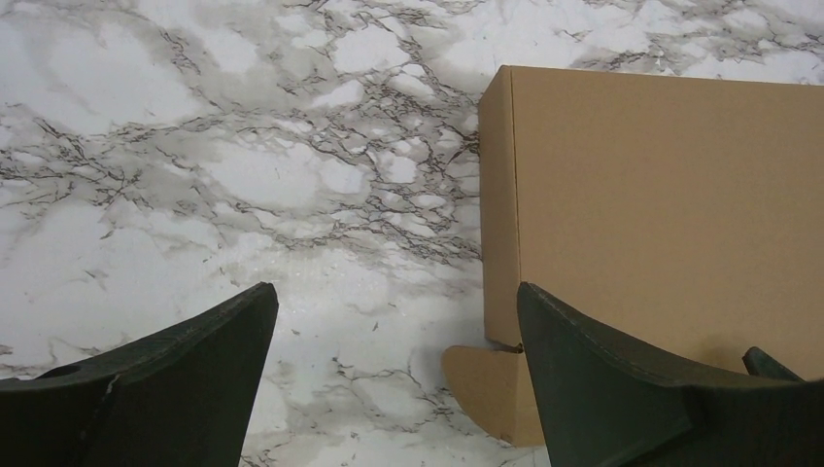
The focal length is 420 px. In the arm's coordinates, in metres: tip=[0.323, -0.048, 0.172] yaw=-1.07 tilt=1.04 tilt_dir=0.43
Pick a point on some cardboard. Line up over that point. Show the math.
Cardboard: pixel (653, 172)
Going straight down, the gripper lands at: (375, 301)
Gap right in the image ~ 0.177 m
Gap up in the image ~ 0.081 m
Image right, in the arm's axes = (cos(yaw), sin(yaw)) = (cos(-1.07), sin(-1.07)) = (0.480, -0.877)
Image up, in the arm's axes = (-sin(yaw), cos(yaw)) = (0.877, 0.480)
Move = gap right * image right + gap up * image up = 0.177 * (0.480, -0.877) + 0.081 * (0.877, 0.480) = (0.156, -0.116) m
New position = tip + move = (0.323, -0.048) + (0.156, -0.116) = (0.479, -0.164) m
Distance to move = sqrt(0.156**2 + (-0.116)**2) = 0.194 m
Lined up already (within 0.02 m)? 0.194 >= 0.02, so no
